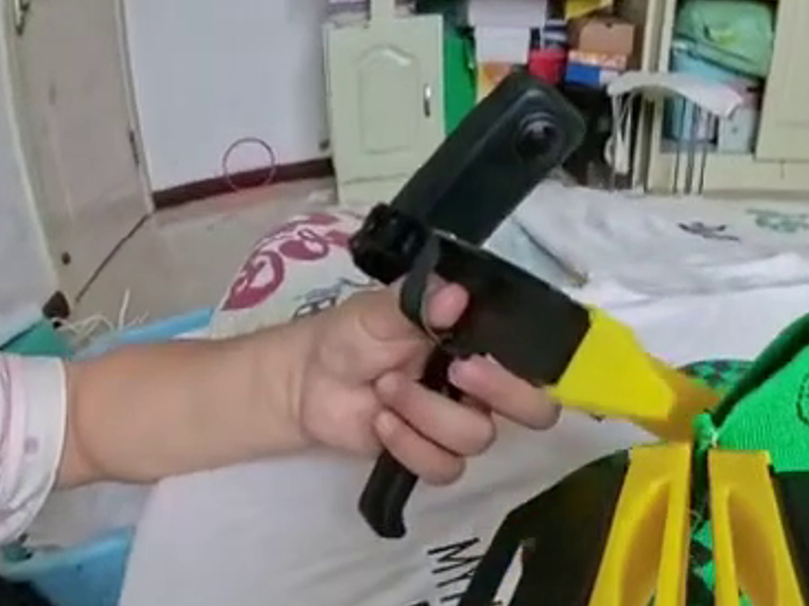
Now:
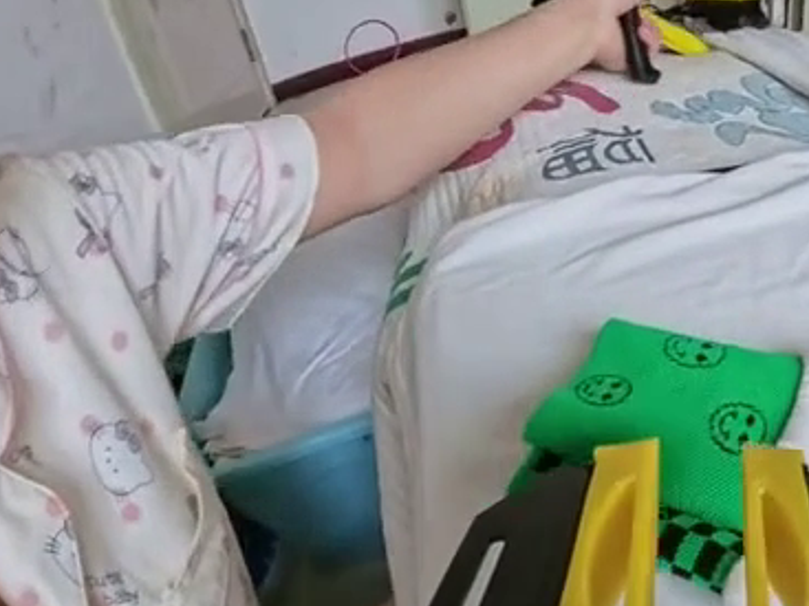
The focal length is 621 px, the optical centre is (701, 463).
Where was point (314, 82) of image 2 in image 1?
[191, 194]
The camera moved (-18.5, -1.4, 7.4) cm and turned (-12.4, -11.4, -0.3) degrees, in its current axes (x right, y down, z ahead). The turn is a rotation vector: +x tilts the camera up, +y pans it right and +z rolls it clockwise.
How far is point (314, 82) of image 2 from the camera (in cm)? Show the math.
Match in image 1: (191, 194)
Lens distortion: too large to triangulate
Depth by eye ≈ 269.3 cm
